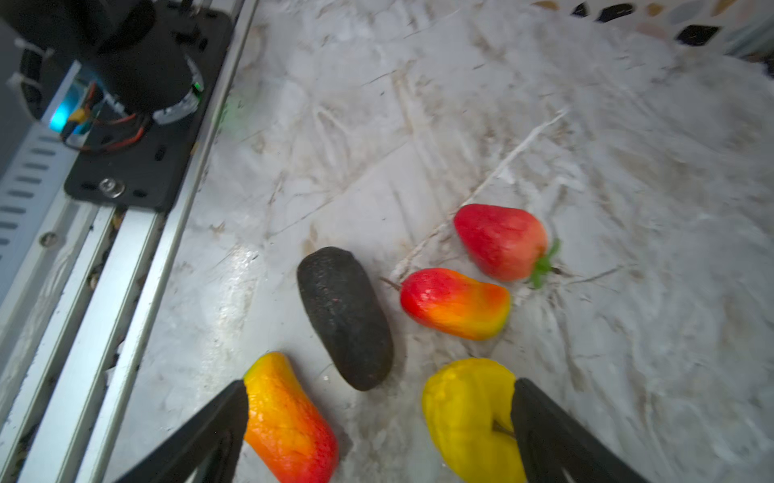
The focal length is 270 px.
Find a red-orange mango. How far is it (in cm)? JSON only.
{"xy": [454, 302], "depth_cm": 19.1}
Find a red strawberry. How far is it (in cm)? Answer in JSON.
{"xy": [500, 242], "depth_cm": 20.5}
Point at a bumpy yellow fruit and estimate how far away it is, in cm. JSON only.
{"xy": [468, 413], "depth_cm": 15.4}
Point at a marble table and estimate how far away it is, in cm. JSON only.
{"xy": [587, 145], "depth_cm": 30.5}
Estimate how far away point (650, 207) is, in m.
0.293
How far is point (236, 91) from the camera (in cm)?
25.6
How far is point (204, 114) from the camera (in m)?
0.243
